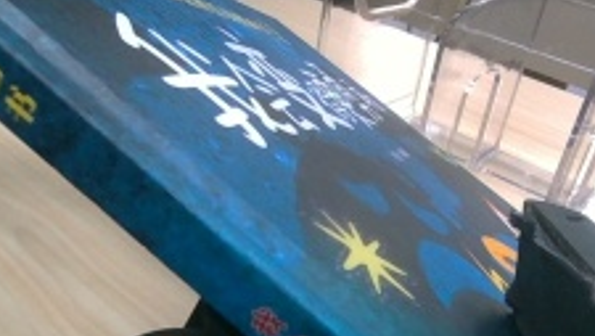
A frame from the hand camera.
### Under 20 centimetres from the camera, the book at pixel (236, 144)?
Yep

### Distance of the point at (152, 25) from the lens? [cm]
12

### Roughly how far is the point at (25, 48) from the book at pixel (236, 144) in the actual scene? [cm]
3

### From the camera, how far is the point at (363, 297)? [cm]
7

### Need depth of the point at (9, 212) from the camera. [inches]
12

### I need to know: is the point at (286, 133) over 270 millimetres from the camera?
Nope

